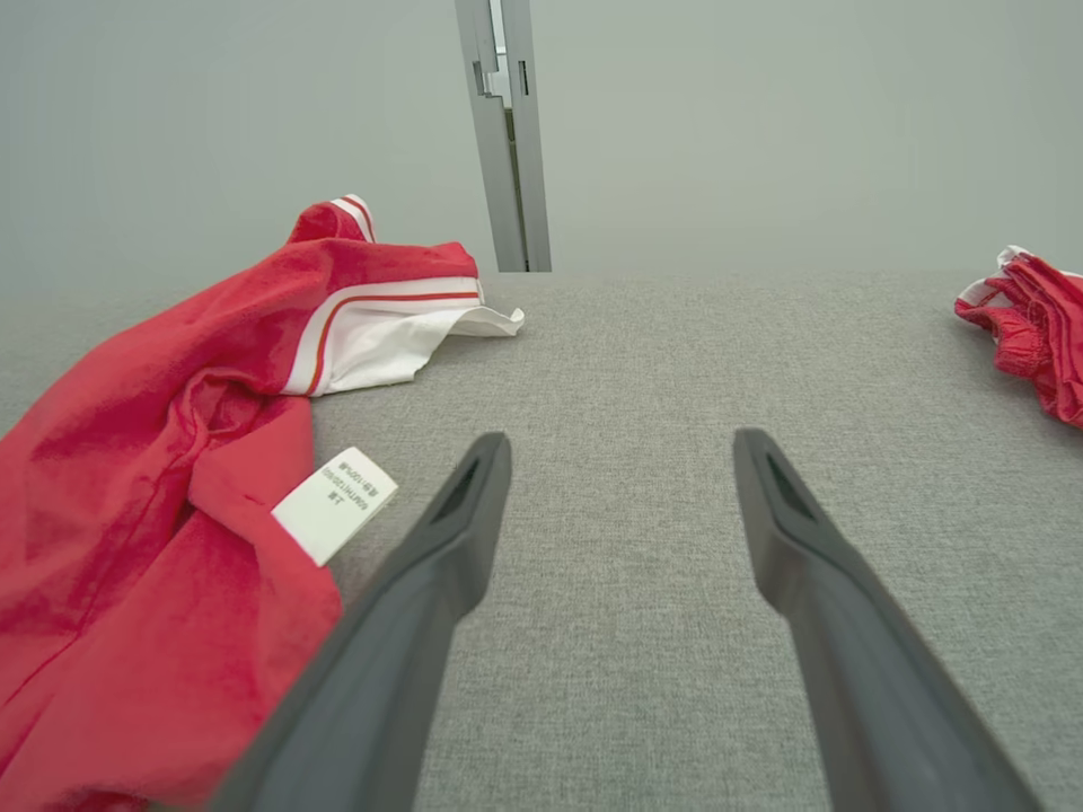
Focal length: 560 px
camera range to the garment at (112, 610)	19 cm
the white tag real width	3 cm
